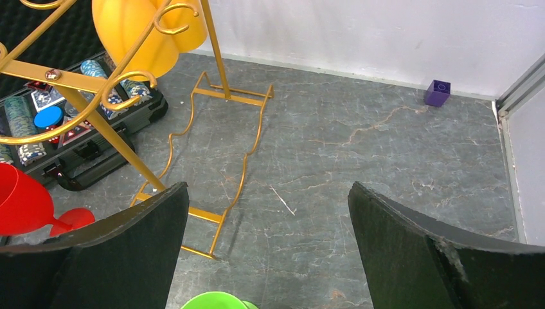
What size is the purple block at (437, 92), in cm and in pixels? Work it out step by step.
Physical size ~ 4.8 cm
Endpoints: (434, 105), (441, 81)
Size in pixels = sqrt((441 - 434)**2 + (105 - 81)**2) = 25 px
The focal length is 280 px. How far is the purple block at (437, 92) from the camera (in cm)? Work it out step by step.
Depth = focal length * physical size / size in pixels = 280 * 4.8 / 25 = 53.8 cm
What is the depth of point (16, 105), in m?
0.535
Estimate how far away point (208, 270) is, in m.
0.433
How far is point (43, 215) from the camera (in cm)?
38.2
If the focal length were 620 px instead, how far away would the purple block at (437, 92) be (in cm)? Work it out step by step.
Depth = focal length * physical size / size in pixels = 620 * 4.8 / 25 = 119.0 cm
